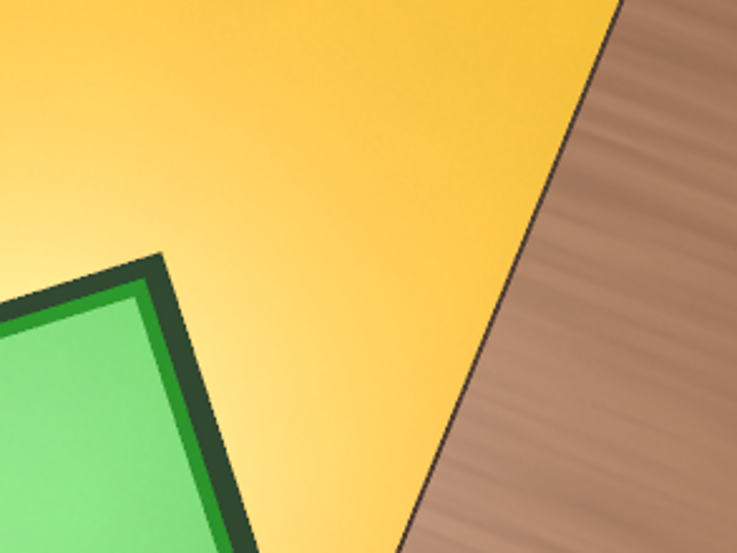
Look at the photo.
* **3D distance between pixel [577, 305] and the block @ [26, 546]:** 8.3 cm
* **estimated depth of the block @ [26, 546]:** 12.0 cm
* **depth of pixel [577, 305]:** 16.5 cm
* **pixel [280, 290] range from camera:** 16.3 cm
* **camera-to-pixel [325, 541] distance:** 16.7 cm
* **pixel [685, 282] observed depth:** 16.7 cm
